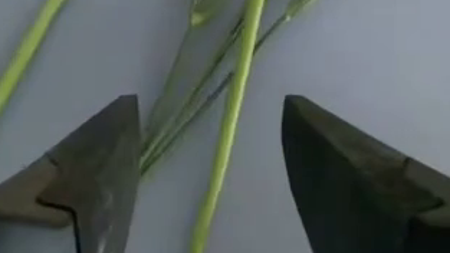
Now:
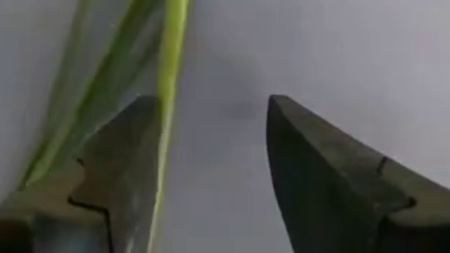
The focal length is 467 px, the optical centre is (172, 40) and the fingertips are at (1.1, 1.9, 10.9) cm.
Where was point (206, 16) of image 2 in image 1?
[268, 68]
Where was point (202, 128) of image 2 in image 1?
[256, 144]
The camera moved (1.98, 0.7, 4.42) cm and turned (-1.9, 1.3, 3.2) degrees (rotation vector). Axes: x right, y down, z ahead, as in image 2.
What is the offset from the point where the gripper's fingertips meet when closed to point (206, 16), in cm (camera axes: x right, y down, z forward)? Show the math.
Match in image 1: (268, 68)
Lens distortion: small
Corrected for the turn = (268, 68) rotated by (1.9, -1.3, -3.2) degrees = (258, 47)
Disparity in x = 258 − 206 = 52 px
Pixels from centre = 258 − 172 = 86 px
Depth = (focal length × move right − pixels from centre × move ahead) / disparity = (467 × 1.98 − 86 × 4.42) / 52 = (924.66 − 380.12) / 52 = 544.54 / 52 = 10.5 cm
Right of the camera = (x − centre x) × depth / focal length = (206 − 172) × 10.5 / 467 = 0.8 cm
Down from the camera = (y − centre y) × depth / focal length = (16 − 40) × 10.5 / 467 = -0.5 cm
From the fingertips = (right, down, depth) − fingertips = (0.8, -0.5, 10.5) − (1.1, 1.9, 10.9) = (-0.3, -2.4, -0.4) cm
If I closed now, would that point be between the fingertips? no
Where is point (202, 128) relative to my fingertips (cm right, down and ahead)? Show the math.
Match in image 1: (256, 144)
Lens distortion: small
Corrected for the turn = (256, 144) rotated by (1.9, -1.3, -3.2) degrees = (250, 123)
Disparity in x = 250 − 202 = 48 px
Pixels from centre = 250 − 172 = 78 px
Depth = (focal length × move right − pixels from centre × move ahead) / disparity = (467 × 1.98 − 78 × 4.42) / 48 = (924.66 − 344.76) / 48 = 579.9 / 48 = 12.1 cm
Right of the camera = (x − centre x) × depth / focal length = (202 − 172) × 12.1 / 467 = 0.8 cm
Down from the camera = (y − centre y) × depth / focal length = (128 − 40) × 12.1 / 467 = 2.3 cm
From the fingertips = (right, down, depth) − fingertips = (0.8, 2.3, 12.1) − (1.1, 1.9, 10.9) = (-0.3, 0.4, 1.2) cm
If I closed now, would that point be between the fingertips? maybe
